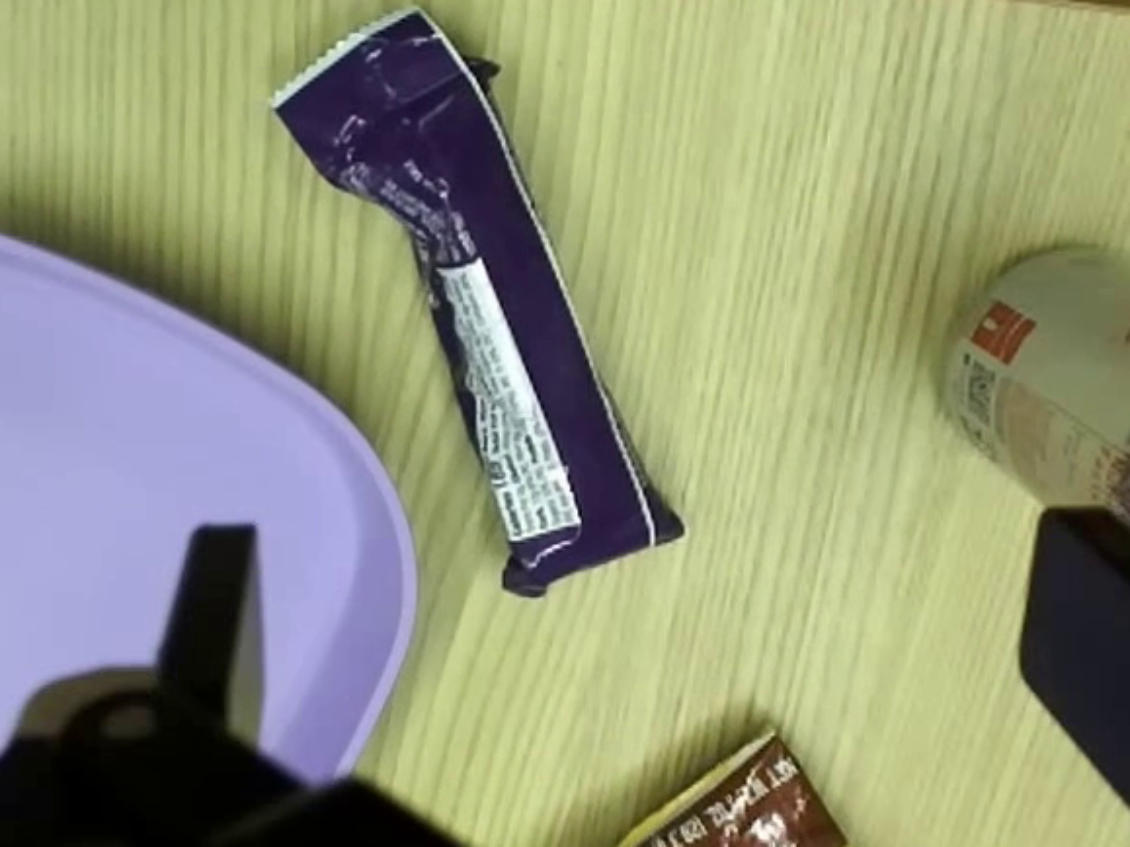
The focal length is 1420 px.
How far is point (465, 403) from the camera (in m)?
0.343
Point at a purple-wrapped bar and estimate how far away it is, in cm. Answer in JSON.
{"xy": [387, 110], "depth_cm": 31.7}
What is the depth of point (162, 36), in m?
0.333
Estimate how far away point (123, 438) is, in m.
0.360
